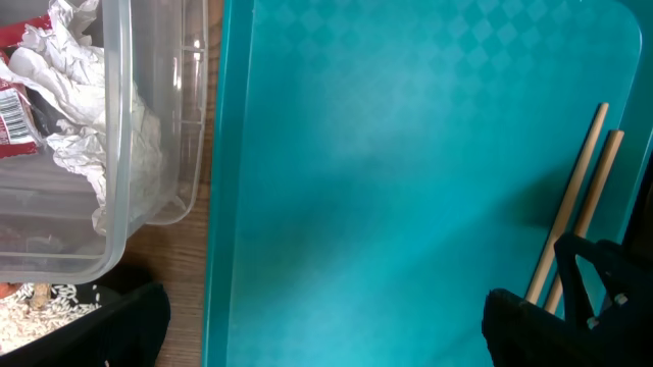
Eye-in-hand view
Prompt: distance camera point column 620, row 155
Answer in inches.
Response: approximately 9.5 in

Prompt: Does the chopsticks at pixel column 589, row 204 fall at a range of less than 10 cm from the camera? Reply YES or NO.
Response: NO

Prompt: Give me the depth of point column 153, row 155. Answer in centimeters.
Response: approximately 20.3 cm

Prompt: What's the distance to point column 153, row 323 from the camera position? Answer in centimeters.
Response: approximately 8.8 cm

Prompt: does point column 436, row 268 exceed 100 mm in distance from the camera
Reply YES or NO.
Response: YES

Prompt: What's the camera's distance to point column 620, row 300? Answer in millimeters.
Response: approximately 193 mm

